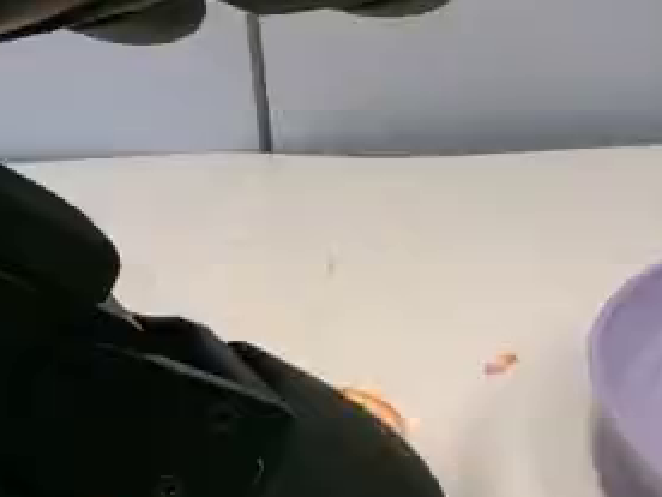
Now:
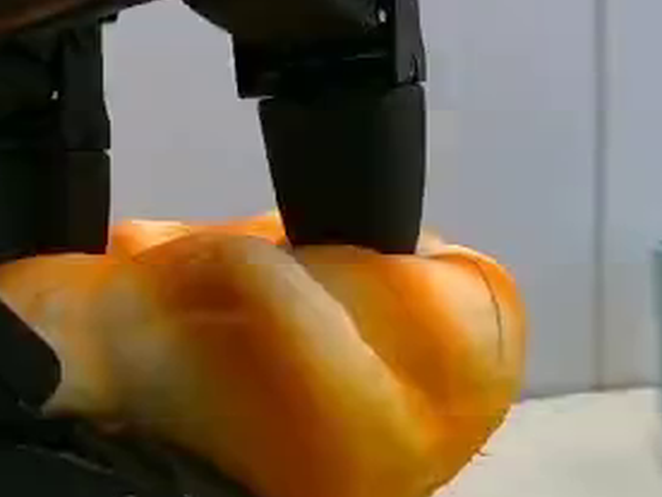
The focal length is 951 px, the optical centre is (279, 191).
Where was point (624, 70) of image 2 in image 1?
out of view
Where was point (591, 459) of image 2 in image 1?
out of view
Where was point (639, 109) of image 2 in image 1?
out of view
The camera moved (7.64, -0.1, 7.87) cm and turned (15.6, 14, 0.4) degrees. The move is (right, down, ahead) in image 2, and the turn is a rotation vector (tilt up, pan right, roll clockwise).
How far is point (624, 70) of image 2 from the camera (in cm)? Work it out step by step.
Match in image 1: out of view, so can't triangulate
Estimated depth ≈ 42.2 cm
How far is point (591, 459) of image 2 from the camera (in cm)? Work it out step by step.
Match in image 1: out of view, so can't triangulate
Estimated depth ≈ 37.7 cm
